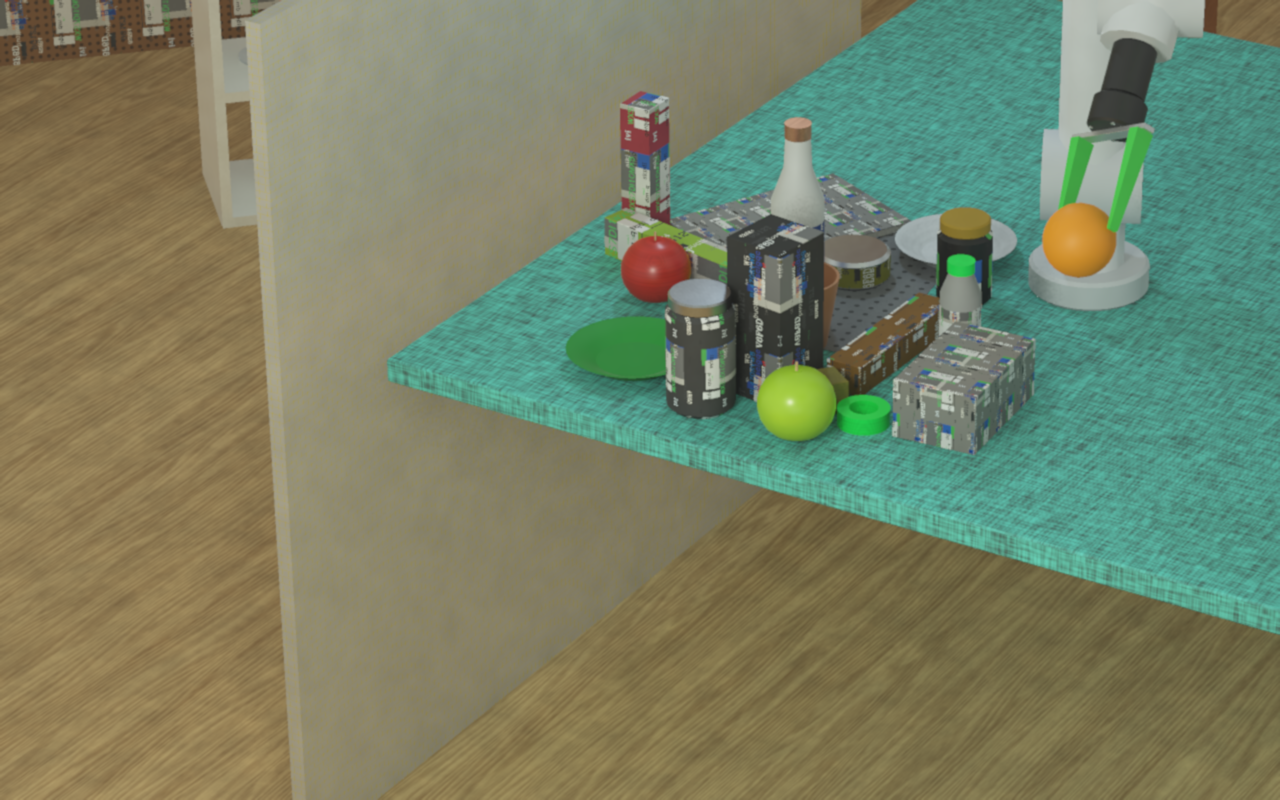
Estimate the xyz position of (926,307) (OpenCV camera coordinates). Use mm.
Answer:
(319, -103, 4761)

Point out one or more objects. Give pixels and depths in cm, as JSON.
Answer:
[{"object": "jar", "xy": [700, 349], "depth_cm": 456.5}, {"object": "box", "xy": [888, 344], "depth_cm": 468.1}]

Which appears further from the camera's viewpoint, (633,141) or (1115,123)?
(633,141)

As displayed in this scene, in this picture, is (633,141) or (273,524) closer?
(633,141)

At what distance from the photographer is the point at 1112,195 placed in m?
4.774

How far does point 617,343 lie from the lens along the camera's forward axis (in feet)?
15.634

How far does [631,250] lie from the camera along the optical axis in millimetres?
4839

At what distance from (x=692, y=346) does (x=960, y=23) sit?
1.167 meters

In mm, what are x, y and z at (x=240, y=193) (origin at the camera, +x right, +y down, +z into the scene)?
(-634, -328, 6785)

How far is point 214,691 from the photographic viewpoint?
5471 millimetres

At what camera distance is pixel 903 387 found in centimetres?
453.6

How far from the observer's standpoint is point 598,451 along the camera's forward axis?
5.507 m

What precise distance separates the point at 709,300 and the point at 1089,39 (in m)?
0.534

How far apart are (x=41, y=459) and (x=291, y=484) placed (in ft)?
3.977

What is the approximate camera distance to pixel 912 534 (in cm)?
580.9

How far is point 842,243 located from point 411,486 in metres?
0.621

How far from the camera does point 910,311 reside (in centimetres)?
475.2
